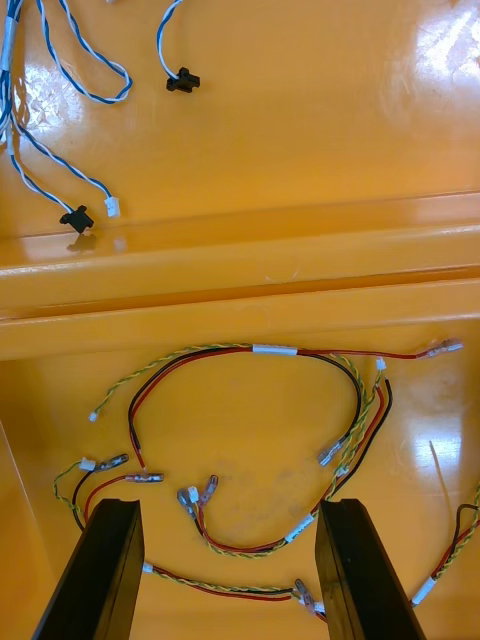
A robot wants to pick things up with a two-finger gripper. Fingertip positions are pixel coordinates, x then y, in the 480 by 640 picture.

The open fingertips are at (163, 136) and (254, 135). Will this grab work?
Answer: No

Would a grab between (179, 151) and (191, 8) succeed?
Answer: Yes

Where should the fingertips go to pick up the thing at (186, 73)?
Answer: [[183, 121], [185, 42]]

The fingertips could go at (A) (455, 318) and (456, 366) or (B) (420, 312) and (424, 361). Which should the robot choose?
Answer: A

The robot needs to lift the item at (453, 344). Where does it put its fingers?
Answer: [[433, 326], [449, 366]]

